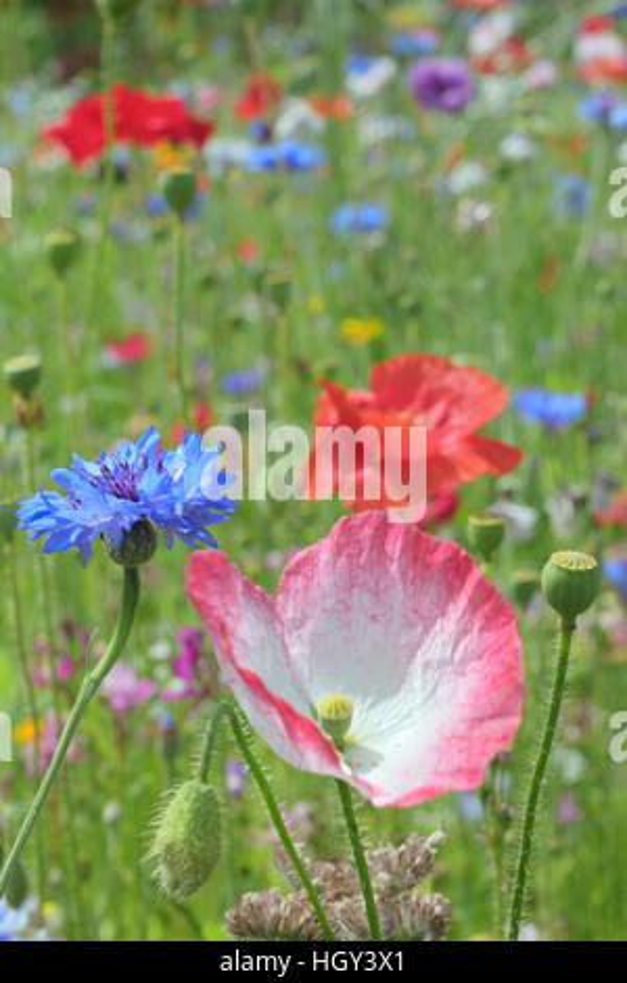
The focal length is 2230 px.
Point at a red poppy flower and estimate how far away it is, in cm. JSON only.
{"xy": [402, 413], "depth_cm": 60.6}
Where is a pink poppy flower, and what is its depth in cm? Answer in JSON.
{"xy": [373, 655], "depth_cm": 44.7}
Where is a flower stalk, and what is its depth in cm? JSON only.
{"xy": [266, 799], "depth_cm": 42.4}
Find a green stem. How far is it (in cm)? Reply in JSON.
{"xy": [538, 781], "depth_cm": 42.8}
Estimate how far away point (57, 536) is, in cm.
42.7
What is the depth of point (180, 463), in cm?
43.0
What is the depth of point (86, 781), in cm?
75.5
